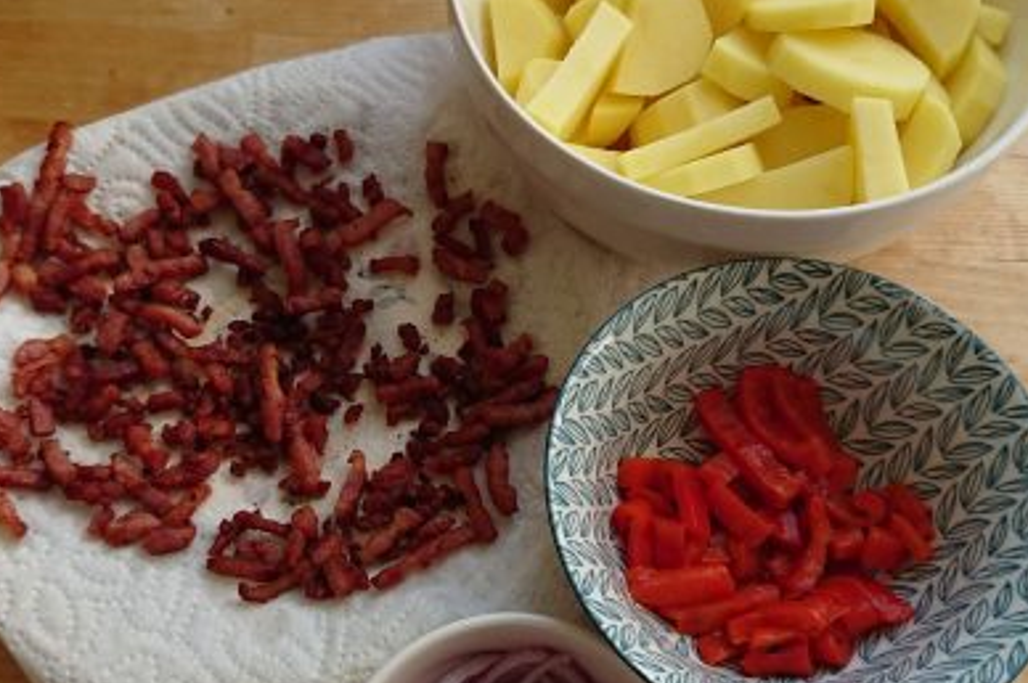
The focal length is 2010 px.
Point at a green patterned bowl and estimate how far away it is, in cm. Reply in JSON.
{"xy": [891, 430], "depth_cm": 58.5}
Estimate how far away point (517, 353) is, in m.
0.616
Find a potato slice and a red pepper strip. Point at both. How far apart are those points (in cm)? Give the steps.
Potato slice: at (849, 67), depth ≈ 57.6 cm
Red pepper strip: at (745, 451), depth ≈ 57.2 cm
Gap in the image plane ≈ 11.4 cm
Depth gap = 57.6 − 57.2 = 0.4 cm
Straight-line distance = √(gap in the image plane² + depth gap²) = √(11.4² + 0.4²) = 11.4 cm
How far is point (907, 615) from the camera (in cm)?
55.7
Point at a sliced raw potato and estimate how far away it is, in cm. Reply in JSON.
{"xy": [700, 138], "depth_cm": 58.2}
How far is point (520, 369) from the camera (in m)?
0.613
